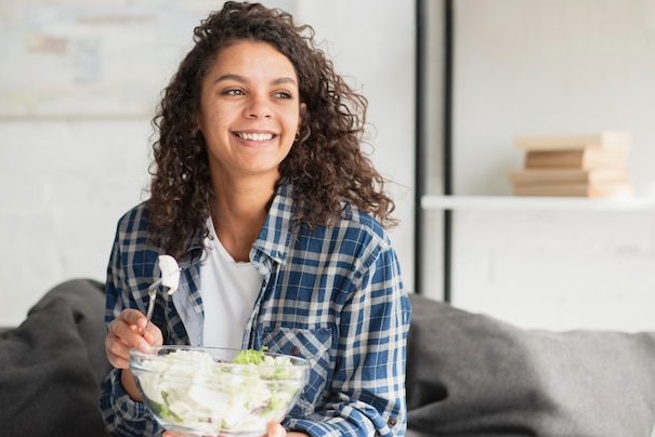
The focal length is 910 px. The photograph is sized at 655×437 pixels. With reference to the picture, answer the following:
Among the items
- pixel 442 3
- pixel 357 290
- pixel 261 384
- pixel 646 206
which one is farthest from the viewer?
pixel 442 3

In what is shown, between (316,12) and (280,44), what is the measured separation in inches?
40.5

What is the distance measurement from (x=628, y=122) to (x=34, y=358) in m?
1.50

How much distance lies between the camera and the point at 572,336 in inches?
68.9

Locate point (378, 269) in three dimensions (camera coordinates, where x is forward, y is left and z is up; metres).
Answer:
(1.44, -0.08, -0.08)

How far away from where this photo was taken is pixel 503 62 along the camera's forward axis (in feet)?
7.81

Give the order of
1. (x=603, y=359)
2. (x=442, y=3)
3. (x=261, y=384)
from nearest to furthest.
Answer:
(x=261, y=384)
(x=603, y=359)
(x=442, y=3)

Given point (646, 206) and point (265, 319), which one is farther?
point (646, 206)

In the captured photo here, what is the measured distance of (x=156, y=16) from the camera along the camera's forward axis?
8.30ft

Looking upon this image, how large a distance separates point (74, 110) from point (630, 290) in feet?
5.20

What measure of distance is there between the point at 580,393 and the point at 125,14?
5.34ft

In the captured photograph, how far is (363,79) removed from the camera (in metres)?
2.47

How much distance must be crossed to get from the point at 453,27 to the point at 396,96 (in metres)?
0.24

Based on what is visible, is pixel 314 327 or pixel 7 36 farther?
pixel 7 36

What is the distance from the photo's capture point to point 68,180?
2618 mm

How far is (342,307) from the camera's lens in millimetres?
1448

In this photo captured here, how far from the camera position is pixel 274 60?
148 centimetres

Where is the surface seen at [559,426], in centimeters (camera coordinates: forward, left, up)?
(160, -41, -37)

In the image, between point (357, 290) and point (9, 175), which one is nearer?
point (357, 290)

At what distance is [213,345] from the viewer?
1.51 m

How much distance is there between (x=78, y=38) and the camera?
2.57 meters

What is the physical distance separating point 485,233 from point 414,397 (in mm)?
808

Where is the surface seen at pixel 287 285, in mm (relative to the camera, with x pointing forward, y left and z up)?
(1482, 65, -108)
